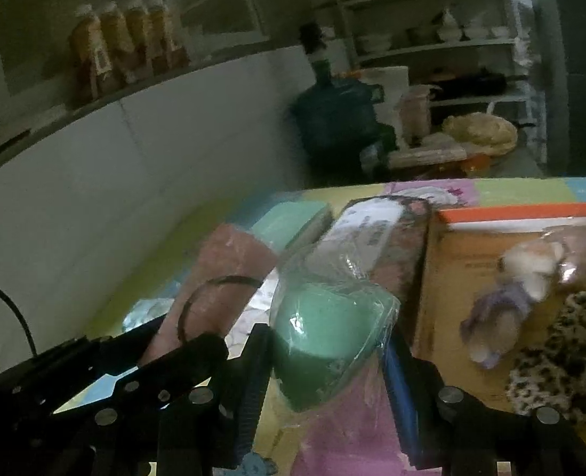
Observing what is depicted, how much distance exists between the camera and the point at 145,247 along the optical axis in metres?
0.529

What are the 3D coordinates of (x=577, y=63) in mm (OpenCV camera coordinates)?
(1399, -920, 1009)

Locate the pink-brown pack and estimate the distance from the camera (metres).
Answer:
[224,269], 0.161 metres

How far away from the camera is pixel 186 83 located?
2.033ft

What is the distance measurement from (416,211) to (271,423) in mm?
203

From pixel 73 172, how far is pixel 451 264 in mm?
508

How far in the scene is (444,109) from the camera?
166.0cm

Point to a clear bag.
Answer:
(325, 340)

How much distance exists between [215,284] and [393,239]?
0.454 ft

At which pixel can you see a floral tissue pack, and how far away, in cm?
(378,234), 24.3 cm

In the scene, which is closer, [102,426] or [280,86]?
[102,426]

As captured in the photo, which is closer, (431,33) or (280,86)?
(280,86)

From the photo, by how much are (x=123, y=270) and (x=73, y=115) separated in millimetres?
262

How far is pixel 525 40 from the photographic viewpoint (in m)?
1.183

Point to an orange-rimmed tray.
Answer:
(570, 215)

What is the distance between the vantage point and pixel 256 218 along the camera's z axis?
1.606 ft

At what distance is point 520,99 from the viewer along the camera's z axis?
1423mm

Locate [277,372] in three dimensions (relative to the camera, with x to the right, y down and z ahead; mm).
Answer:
(-6, 49, 113)

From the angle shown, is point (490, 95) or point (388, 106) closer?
point (388, 106)

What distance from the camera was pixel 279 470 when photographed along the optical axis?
0.556 ft

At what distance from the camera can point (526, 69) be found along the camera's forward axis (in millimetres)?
1329

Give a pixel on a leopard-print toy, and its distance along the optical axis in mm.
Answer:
[576, 362], 121 mm
